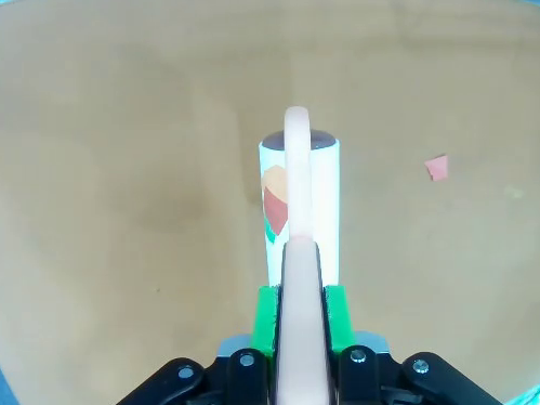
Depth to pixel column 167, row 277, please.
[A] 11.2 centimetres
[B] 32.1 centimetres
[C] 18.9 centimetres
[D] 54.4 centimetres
B

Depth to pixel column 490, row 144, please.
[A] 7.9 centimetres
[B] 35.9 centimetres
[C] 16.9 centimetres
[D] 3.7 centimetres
B

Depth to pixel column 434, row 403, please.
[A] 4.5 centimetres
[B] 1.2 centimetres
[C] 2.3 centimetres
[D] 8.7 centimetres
D

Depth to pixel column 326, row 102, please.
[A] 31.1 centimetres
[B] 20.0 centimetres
A

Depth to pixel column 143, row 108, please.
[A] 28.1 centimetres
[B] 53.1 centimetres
A

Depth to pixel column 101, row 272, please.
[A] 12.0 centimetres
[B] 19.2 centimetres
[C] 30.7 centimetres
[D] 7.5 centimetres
C

